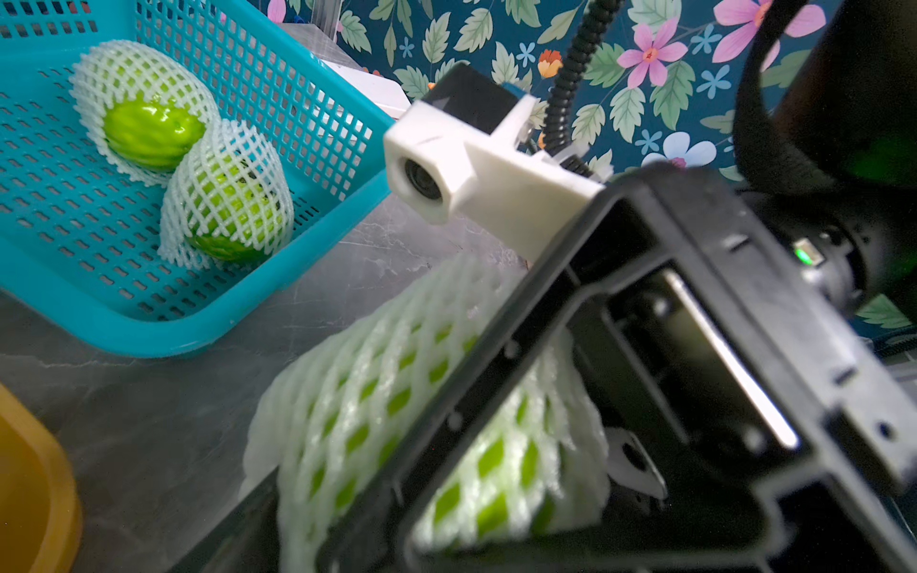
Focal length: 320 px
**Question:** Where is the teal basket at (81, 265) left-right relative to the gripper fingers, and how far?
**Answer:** Left by 242 millimetres

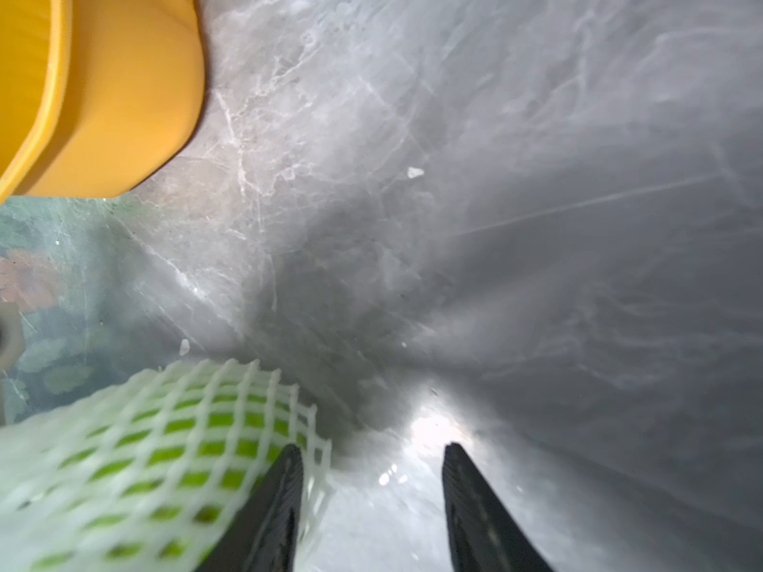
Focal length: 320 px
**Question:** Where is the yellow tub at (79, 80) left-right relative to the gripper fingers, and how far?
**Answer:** Left by 113 millimetres

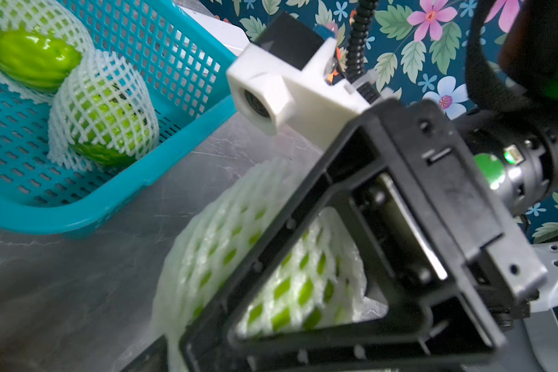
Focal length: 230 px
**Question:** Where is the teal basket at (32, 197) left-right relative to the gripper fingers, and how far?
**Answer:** Left by 230 millimetres

